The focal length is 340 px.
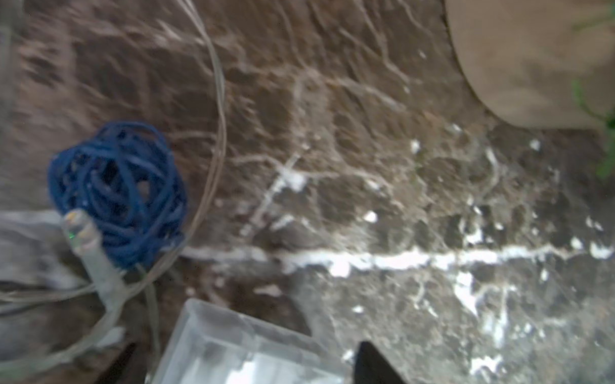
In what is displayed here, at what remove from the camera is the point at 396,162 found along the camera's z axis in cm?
13.2

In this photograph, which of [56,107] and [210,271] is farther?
[210,271]

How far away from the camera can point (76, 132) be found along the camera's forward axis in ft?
0.252

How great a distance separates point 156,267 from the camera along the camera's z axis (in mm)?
91

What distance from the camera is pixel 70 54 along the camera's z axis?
74mm

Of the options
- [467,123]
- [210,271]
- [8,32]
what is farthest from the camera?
[467,123]

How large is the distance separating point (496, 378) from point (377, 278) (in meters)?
0.089

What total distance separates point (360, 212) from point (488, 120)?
0.234 feet

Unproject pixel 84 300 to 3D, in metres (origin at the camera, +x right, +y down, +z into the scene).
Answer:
(-0.059, 0.027, 0.083)

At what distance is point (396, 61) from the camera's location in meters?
0.127

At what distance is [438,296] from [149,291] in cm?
11.4

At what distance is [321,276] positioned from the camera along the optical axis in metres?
0.121

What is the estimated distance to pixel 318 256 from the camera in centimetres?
12.0

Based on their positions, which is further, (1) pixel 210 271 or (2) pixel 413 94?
(2) pixel 413 94

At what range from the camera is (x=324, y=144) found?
115mm

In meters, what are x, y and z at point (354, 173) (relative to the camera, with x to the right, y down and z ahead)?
(0.015, -0.006, 0.123)

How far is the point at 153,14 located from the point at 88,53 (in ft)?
0.064
